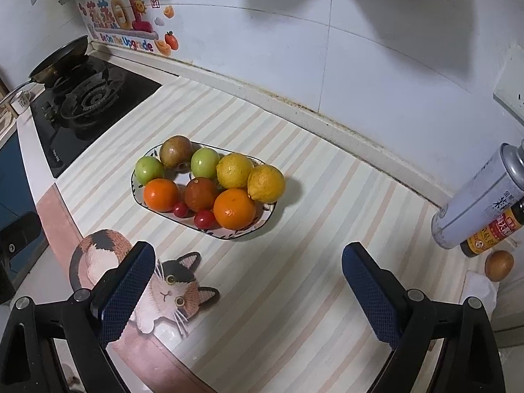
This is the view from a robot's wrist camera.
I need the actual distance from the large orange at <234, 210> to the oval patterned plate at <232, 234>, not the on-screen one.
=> approx 0.042m
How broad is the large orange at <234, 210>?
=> Something like 0.060m.
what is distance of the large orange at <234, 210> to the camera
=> 0.346m.
